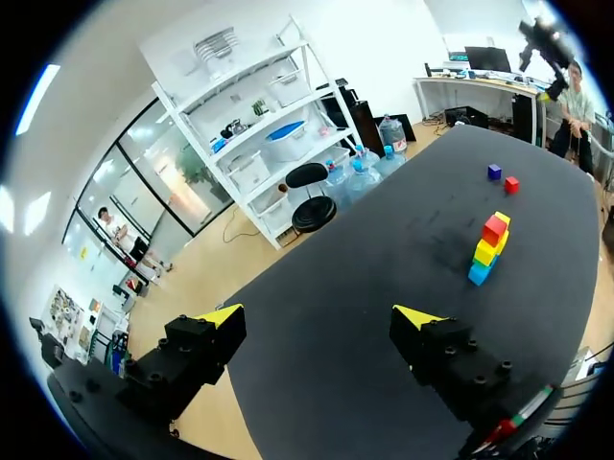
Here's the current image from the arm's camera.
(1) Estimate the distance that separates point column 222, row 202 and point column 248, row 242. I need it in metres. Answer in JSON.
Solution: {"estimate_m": 1.42}
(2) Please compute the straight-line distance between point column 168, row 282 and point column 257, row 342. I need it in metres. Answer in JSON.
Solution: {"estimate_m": 3.04}
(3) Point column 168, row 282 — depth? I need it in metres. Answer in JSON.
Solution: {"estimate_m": 2.45}
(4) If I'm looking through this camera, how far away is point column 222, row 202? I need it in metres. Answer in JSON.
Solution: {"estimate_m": 3.08}
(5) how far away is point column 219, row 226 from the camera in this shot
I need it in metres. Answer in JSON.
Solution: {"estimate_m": 2.79}
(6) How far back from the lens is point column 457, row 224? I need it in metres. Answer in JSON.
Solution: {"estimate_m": 0.36}
